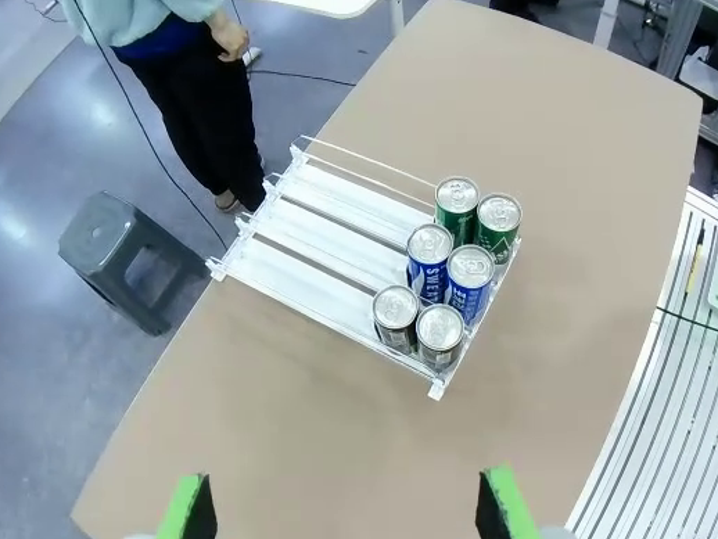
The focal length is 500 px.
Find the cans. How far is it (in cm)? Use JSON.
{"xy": [449, 273], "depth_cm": 52.2}
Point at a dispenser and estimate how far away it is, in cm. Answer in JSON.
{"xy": [311, 239], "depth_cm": 72.1}
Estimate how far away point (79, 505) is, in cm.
64.8
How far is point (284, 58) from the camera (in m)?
2.12
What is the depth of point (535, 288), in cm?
65.0
